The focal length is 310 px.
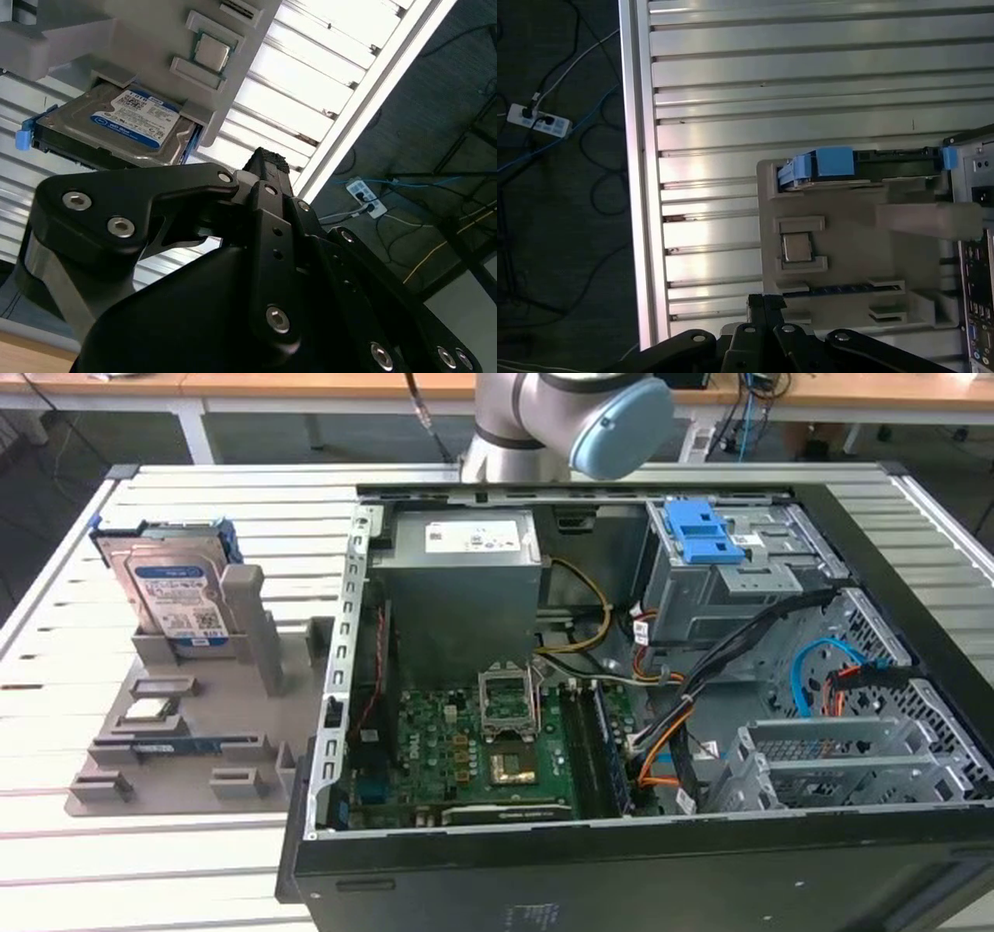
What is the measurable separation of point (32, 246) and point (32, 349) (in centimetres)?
111.9

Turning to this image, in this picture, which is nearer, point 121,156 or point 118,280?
point 118,280

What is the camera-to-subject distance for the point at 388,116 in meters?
1.21

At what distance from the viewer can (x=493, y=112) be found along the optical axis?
1.17m

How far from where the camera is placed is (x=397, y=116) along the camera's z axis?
1204 millimetres

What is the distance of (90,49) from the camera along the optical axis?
0.29 meters

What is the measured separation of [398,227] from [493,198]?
414 mm

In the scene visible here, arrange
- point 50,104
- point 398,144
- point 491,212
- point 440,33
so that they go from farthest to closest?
point 491,212, point 398,144, point 440,33, point 50,104

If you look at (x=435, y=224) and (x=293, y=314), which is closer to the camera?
(x=293, y=314)

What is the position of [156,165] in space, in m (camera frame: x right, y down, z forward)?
(-0.072, -0.015, 0.242)

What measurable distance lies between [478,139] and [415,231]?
50.7cm

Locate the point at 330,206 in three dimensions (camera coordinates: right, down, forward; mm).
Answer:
(395, 104, 1451)

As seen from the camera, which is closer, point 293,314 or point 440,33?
point 293,314

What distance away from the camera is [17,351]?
0.90 meters

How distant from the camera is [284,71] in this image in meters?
0.34

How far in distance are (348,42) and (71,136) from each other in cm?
27.9

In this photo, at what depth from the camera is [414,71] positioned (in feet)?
3.66

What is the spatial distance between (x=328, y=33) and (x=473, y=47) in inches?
42.55

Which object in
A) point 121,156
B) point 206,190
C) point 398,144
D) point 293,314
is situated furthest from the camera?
point 398,144

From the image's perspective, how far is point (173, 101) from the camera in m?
0.35

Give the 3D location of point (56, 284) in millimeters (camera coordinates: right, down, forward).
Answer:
(-46, 24, 73)

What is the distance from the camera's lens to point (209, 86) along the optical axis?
33.3cm

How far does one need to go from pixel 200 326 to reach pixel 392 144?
1.37 m
